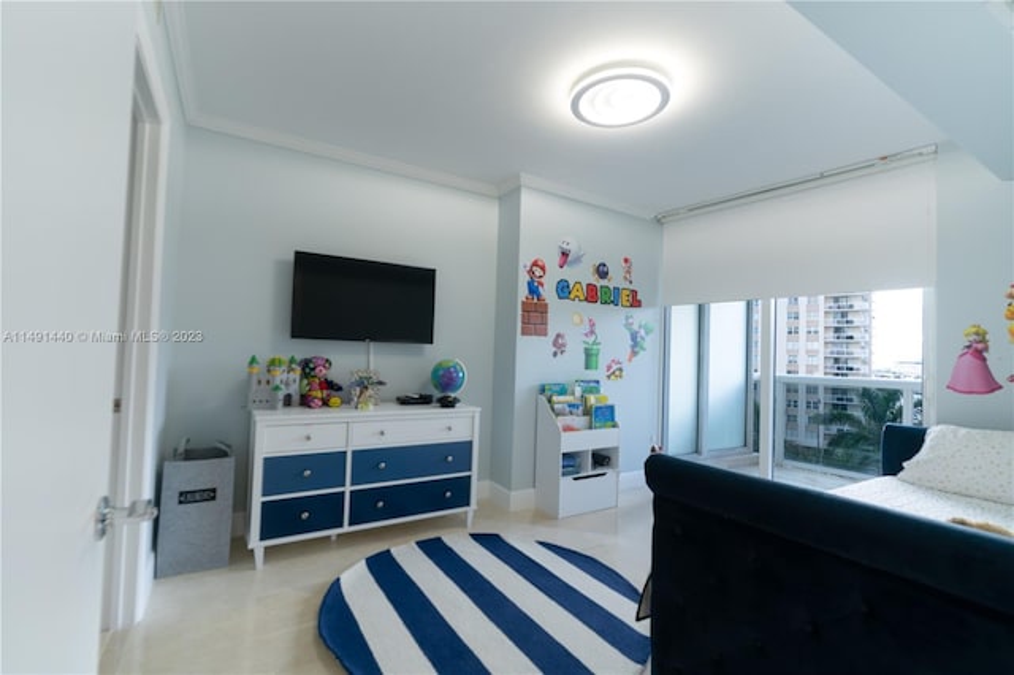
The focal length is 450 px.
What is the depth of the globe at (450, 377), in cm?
317.4
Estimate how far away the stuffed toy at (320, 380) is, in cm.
282.0
